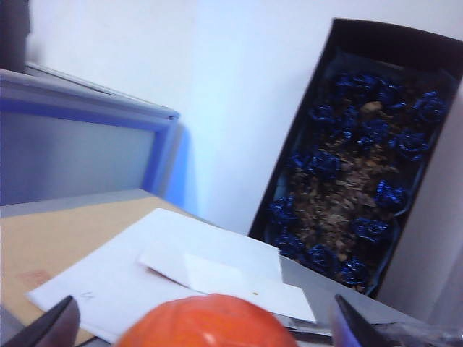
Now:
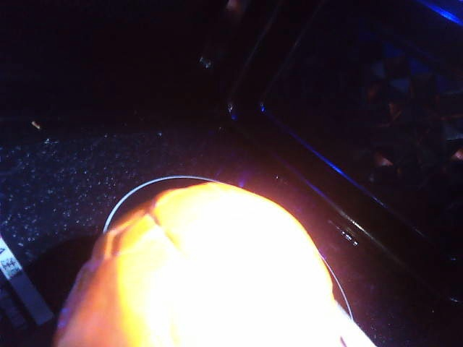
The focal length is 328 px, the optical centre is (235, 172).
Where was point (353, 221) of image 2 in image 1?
out of view
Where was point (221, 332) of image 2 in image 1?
out of view
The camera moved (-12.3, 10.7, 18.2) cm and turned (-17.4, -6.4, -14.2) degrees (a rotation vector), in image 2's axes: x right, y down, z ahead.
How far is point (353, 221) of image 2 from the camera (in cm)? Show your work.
In image 1: out of view, so can't triangulate
Depth ≈ 31.3 cm
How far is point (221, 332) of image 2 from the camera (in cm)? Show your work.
In image 1: out of view, so can't triangulate
Depth ≈ 6.5 cm
